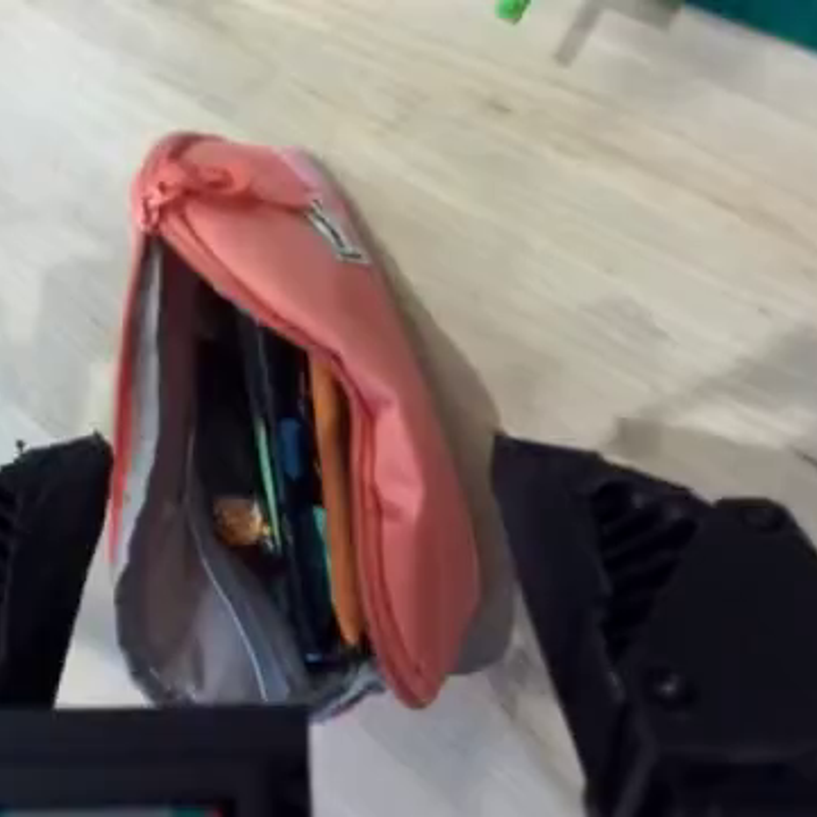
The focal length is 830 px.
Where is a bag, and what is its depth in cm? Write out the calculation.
Location: (257, 284)
Opposite edges: (116, 416), (444, 434)
Size in pixels = sqrt((444 - 116)^2 + (434 - 416)^2) = 328 px
Real size: about 11.1 cm
Depth = focal length * real size / size in pixels = 830 * 11.1 / 328 = 28.1 cm
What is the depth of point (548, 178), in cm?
30.8
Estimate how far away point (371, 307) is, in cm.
28.9
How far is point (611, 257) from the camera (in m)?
0.30
